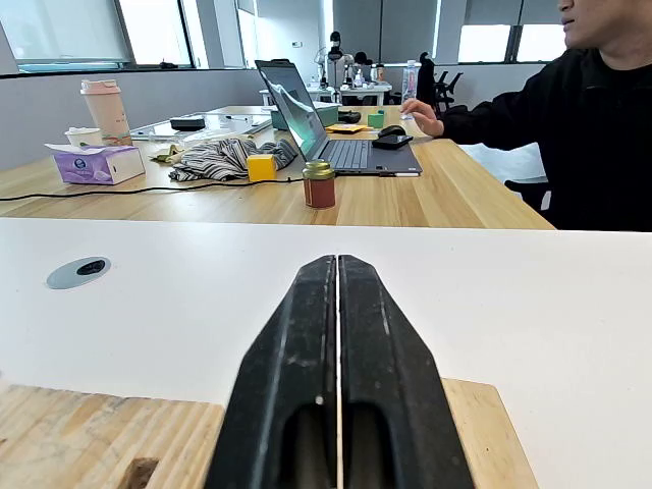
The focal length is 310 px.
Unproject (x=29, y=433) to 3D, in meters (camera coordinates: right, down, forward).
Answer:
(-0.159, 0.094, 0.159)

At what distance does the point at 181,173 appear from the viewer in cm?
68.1

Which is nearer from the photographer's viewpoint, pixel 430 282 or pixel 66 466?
pixel 66 466

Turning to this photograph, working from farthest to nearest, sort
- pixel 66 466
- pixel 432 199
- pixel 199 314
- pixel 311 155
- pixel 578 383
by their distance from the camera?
pixel 311 155
pixel 432 199
pixel 199 314
pixel 578 383
pixel 66 466

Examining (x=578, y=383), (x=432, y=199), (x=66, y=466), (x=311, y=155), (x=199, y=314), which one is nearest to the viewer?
(x=66, y=466)

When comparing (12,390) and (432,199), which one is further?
(432,199)

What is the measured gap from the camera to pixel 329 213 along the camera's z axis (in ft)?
1.697

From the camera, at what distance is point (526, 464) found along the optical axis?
14.9cm

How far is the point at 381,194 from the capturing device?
59.4 cm

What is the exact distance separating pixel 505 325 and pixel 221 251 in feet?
1.035

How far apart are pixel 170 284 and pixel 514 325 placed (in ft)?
1.084

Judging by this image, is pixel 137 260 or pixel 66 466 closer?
pixel 66 466

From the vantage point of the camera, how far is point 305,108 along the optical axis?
0.860m

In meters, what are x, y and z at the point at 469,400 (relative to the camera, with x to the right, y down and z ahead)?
(0.080, 0.087, 0.183)

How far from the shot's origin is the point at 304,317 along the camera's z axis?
6.6 centimetres

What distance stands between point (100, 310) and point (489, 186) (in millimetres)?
662

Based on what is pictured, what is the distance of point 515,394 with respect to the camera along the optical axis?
0.686 feet

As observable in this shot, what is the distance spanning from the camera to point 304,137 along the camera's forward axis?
751 mm

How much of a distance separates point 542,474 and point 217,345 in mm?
227

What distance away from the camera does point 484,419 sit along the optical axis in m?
0.171

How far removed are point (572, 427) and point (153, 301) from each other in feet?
1.130

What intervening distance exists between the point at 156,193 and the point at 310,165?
330 millimetres

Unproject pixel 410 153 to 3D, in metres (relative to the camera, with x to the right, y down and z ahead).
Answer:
(0.212, -0.276, 0.850)
